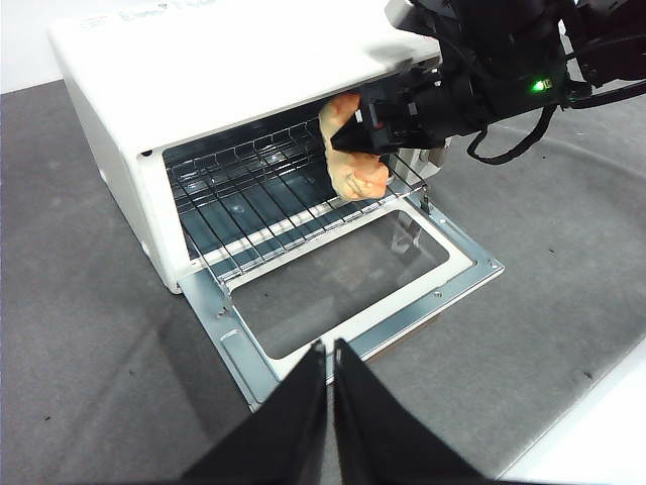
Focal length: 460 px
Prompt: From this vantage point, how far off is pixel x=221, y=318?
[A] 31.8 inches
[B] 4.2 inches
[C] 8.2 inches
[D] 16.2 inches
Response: [D] 16.2 inches

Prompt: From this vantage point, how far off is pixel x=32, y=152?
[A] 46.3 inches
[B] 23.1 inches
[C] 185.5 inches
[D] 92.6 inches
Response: [B] 23.1 inches

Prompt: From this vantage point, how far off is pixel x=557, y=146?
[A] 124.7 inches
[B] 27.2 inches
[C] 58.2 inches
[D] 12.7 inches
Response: [B] 27.2 inches

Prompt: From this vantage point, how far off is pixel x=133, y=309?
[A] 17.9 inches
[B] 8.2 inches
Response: [A] 17.9 inches

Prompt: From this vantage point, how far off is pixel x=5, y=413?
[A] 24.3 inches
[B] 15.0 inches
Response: [B] 15.0 inches

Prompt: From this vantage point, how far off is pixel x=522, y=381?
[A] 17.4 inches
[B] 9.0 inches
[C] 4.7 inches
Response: [A] 17.4 inches

